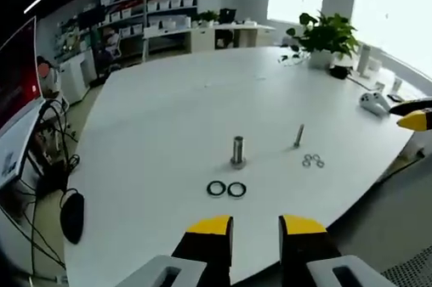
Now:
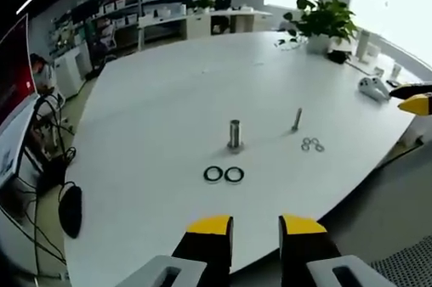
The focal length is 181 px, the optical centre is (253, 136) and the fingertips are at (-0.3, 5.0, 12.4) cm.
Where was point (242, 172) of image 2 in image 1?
[244, 187]
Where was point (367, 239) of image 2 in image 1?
[368, 251]
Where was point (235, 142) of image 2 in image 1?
[239, 158]
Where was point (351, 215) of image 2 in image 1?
[351, 228]
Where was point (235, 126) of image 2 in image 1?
[239, 142]
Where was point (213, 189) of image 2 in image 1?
[216, 203]
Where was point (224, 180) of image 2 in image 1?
[227, 195]
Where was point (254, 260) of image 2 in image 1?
[255, 272]
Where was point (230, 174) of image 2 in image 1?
[233, 189]
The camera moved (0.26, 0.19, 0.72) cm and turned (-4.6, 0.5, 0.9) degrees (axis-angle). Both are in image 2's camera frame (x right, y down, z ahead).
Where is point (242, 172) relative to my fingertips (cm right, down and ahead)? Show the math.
Same point in image 1: (244, 187)
Lens distortion: small
Without the rotation = (244, 187) rotated by (4.6, -0.5, -0.9) degrees = (243, 172)
Shift in x = 243 - 242 = 1 px, too small to triangulate
Depth by eye ≈ 31.9 cm
Right of the camera = (x - centre x) · depth / focal length = (242 - 253) · 31.9 / 181 = -1.9 cm
Down from the camera = (y - centre y) · depth / focal length = (172 - 136) · 31.9 / 181 = 6.3 cm
Offset = (right, down, depth) - fingertips = (-1.9, 6.3, 31.9) - (-0.3, 5.0, 12.4) = (-1.6, 1.3, 19.5) cm
Would closing now pinch that exact spot? no
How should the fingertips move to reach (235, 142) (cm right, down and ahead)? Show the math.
Same point in image 1: (239, 158)
Lens distortion: small
Without the rotation = (239, 158) rotated by (4.6, -0.5, -0.9) degrees = (238, 144)
Shift in x = 238 - 235 = 3 px, too small to triangulate
Depth by eye ≈ 33.9 cm
Right of the camera ≈ -3.2 cm
Down from the camera ≈ 1.0 cm
Offset = (right, down, depth) - fingertips = (-3.2, 1.0, 33.9) - (-0.3, 5.0, 12.4) = (-2.9, -4.0, 21.5) cm
Would closing now pinch that exact spot? no
